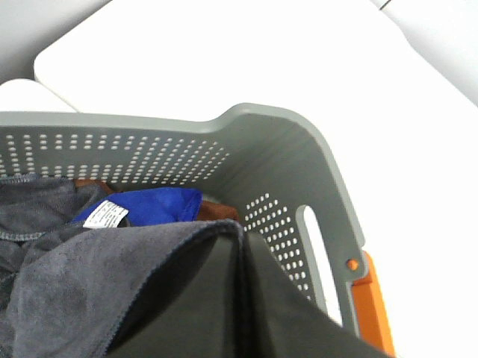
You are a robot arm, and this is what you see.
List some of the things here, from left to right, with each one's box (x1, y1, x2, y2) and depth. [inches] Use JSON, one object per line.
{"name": "gray laundry basket", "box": [0, 104, 367, 335], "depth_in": 13.9}
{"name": "dark gray cloth", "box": [0, 175, 107, 242], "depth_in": 12.4}
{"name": "dark gray cloth", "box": [20, 222, 90, 268], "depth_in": 11.4}
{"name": "blue cloth", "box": [72, 187, 202, 226], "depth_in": 13.6}
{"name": "brown cloth", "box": [74, 179, 240, 222], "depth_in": 15.6}
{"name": "orange plastic object", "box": [352, 252, 395, 357], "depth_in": 10.9}

